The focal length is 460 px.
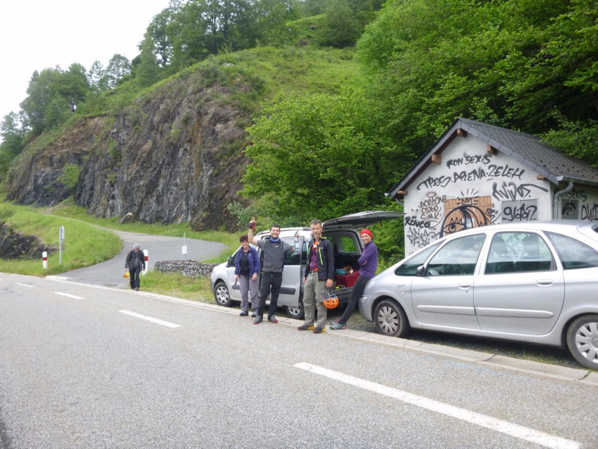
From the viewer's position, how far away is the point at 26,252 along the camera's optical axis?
36442 mm

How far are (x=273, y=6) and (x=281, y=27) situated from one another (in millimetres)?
3895

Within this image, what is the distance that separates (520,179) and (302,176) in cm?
806

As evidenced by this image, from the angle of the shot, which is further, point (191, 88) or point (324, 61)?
point (324, 61)

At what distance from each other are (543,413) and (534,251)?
2.30 m

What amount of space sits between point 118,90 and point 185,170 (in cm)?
3778

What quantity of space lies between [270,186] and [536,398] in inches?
528

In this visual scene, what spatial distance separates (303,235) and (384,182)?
768 centimetres

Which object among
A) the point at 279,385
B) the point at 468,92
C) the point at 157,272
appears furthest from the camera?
the point at 157,272

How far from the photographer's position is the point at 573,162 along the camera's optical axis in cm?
980

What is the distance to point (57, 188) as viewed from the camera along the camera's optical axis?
5855 centimetres

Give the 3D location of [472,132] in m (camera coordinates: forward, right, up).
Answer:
(9.78, 3.73, 1.96)

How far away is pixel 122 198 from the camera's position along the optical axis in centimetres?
4735

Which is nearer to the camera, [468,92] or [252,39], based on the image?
[468,92]

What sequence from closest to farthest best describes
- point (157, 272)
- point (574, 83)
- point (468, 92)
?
1. point (574, 83)
2. point (468, 92)
3. point (157, 272)

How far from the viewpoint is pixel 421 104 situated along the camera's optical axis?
15.2 metres

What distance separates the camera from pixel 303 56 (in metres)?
51.0

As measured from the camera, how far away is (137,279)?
50.6ft

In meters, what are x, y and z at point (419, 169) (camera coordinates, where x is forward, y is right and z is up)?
(10.81, 2.86, 1.31)

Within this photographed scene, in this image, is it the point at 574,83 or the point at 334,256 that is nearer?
the point at 334,256

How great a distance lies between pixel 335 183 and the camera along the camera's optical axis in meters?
15.8

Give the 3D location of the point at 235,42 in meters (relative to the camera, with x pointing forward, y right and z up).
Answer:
(54.58, -7.64, 21.78)

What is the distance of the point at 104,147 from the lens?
54007mm
